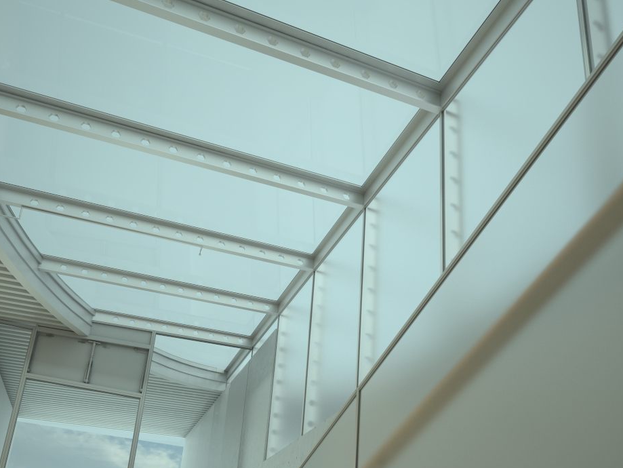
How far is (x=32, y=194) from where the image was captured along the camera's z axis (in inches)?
311

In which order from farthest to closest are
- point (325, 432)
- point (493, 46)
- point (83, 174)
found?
point (83, 174), point (493, 46), point (325, 432)

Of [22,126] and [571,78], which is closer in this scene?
[571,78]

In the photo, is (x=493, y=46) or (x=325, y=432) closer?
(x=325, y=432)

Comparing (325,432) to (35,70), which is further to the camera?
(35,70)

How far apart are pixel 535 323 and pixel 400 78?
5.07 meters

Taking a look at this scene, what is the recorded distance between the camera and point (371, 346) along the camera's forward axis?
6.17 metres

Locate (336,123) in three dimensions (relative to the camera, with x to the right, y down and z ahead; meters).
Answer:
(0.27, -1.12, 6.76)

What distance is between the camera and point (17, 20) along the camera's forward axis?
584 cm

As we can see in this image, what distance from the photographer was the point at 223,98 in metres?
6.52

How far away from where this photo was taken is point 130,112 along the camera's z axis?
672 centimetres

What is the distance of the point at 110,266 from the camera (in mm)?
9444

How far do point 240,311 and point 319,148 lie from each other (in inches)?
178

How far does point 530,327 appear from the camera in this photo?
1441mm

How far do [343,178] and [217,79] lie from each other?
6.34ft

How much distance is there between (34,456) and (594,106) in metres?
10.0

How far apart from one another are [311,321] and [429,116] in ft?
10.8

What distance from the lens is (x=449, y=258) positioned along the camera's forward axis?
17.0 ft

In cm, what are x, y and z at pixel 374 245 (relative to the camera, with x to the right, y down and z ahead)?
(73, 14, 693)

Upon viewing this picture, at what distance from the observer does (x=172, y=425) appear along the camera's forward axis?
1017 cm

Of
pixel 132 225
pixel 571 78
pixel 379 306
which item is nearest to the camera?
pixel 571 78

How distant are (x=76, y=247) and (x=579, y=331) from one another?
8.76 meters

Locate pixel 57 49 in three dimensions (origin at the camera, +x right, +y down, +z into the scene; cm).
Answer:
(-233, -161, 608)
